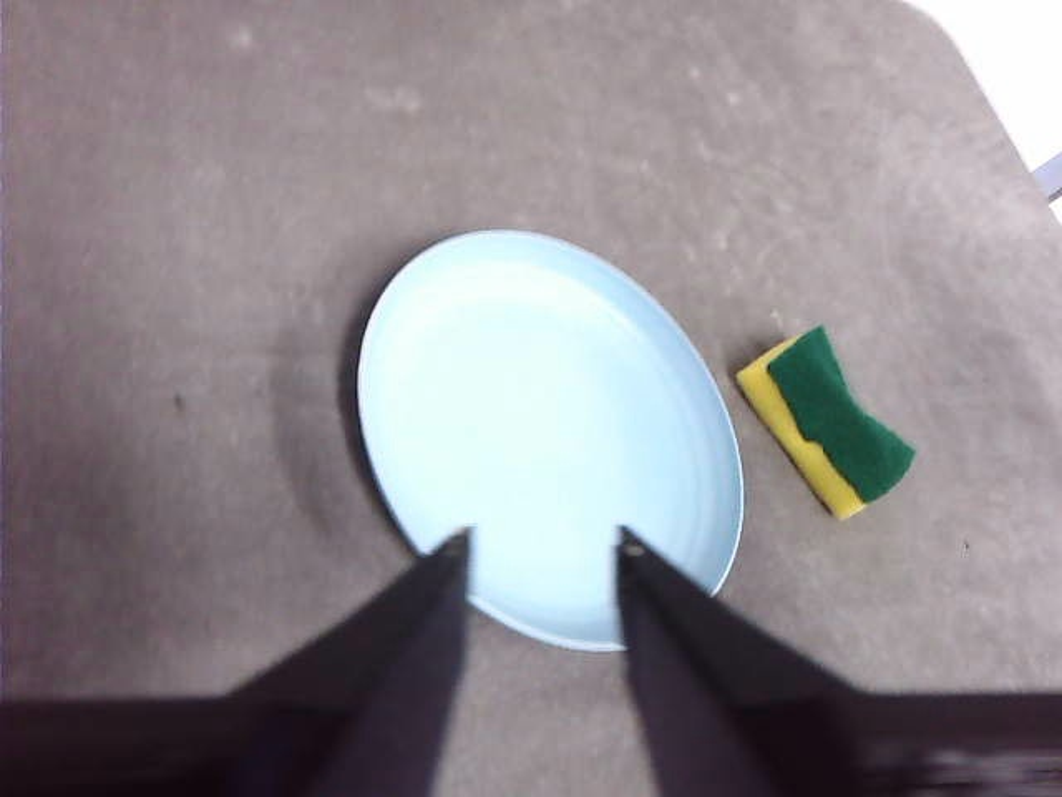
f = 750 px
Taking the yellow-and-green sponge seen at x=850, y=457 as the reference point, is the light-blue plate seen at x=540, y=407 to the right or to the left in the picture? Left.
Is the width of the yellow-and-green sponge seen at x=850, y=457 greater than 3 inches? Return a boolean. False
